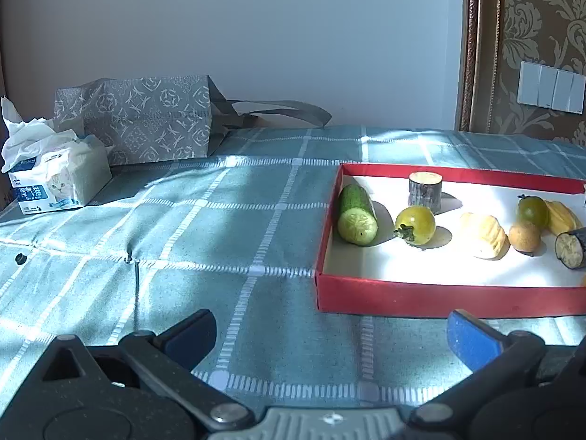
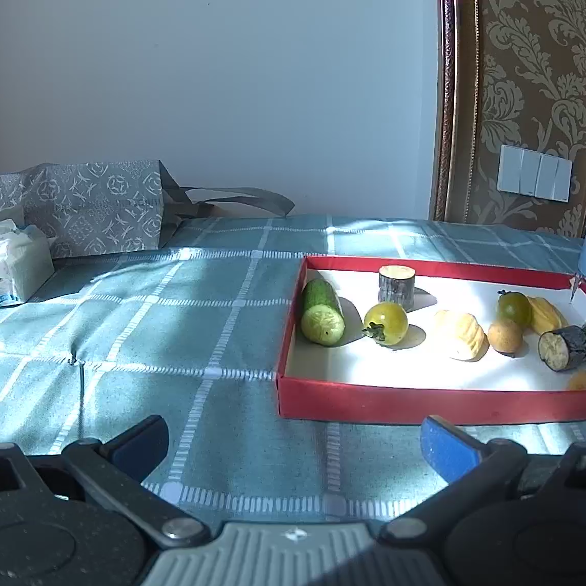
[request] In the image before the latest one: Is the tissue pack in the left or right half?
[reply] left
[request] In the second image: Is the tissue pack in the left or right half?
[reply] left
